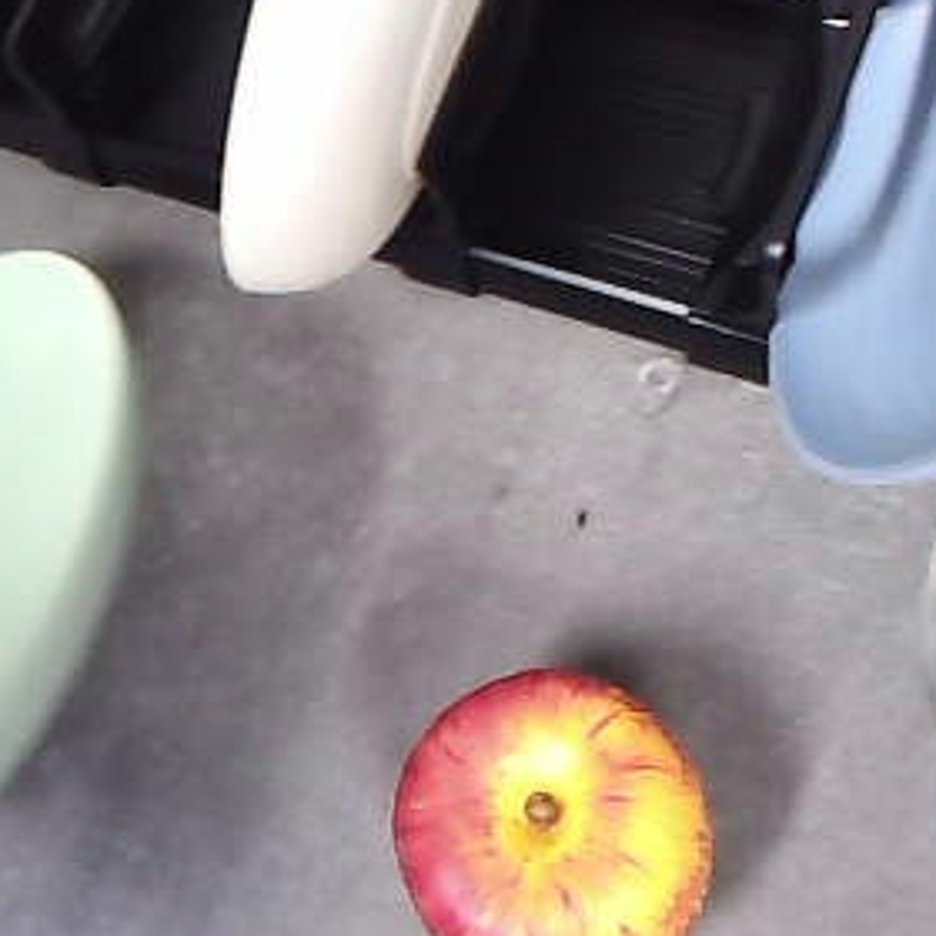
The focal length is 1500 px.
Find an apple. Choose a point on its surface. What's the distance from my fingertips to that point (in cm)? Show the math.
Where the fingertips would meet: at (419, 613), depth ≈ 13.4 cm
Apple: at (553, 837), depth ≈ 32.7 cm
Ahead = object depth - fingertip depth = 32.7 - 13.4 = 19.3 cm
Right of the fingertips ≈ 2.9 cm
Down from the fingertips ≈ 8.6 cm
Total distance = √(ahead² + right² + down²) = √(19.3² + 2.9² + 8.6²) = 21.3 cm
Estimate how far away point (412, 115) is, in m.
0.333
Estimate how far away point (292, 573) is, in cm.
42.9
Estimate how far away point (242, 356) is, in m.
0.457
